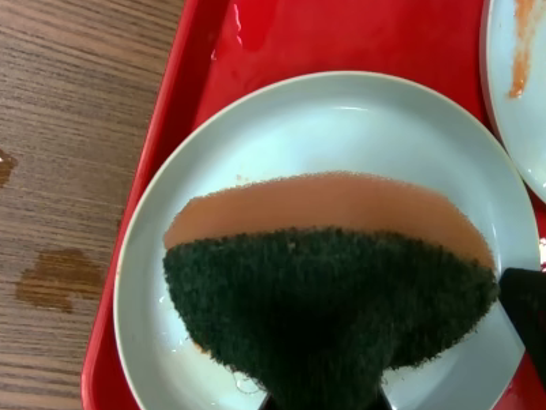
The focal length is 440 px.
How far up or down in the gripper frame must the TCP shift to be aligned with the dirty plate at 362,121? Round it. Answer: 3 centimetres up.
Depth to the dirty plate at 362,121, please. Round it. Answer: Approx. 19 centimetres.
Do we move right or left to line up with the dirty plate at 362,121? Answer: Right.
